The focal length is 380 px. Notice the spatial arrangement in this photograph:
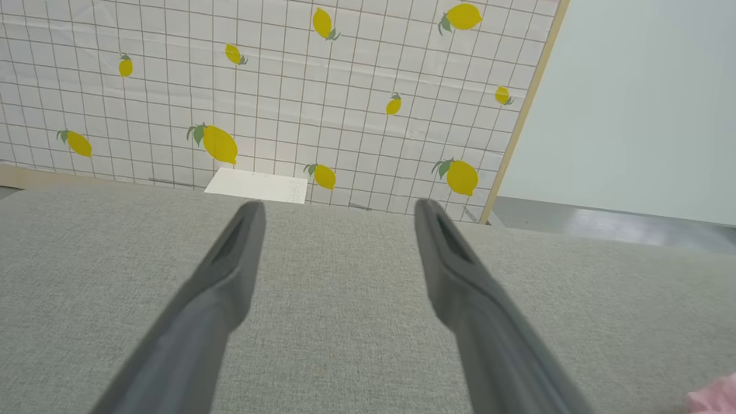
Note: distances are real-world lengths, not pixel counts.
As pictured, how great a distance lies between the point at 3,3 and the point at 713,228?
2.098 m

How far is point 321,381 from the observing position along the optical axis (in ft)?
0.748

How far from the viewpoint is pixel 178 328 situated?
66 mm

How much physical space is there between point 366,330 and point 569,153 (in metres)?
1.057

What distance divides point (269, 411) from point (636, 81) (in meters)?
1.198

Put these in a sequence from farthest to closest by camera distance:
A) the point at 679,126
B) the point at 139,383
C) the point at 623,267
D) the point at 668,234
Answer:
the point at 668,234 > the point at 679,126 > the point at 623,267 > the point at 139,383

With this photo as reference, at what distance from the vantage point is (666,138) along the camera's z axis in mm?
1125

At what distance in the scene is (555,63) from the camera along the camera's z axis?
98.2 cm

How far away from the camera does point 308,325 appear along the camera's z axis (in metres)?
0.261

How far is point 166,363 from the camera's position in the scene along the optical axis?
6.0 cm

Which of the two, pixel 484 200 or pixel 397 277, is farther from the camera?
pixel 484 200

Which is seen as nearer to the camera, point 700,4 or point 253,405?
point 253,405

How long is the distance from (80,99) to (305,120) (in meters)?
0.514

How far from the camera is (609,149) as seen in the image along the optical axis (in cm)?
112.8

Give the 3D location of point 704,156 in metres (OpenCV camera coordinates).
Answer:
(0.979, -0.149, 1.168)

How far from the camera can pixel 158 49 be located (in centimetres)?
72.8

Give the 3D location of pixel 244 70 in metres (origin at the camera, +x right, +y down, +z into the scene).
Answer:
(-0.261, -0.293, 0.766)
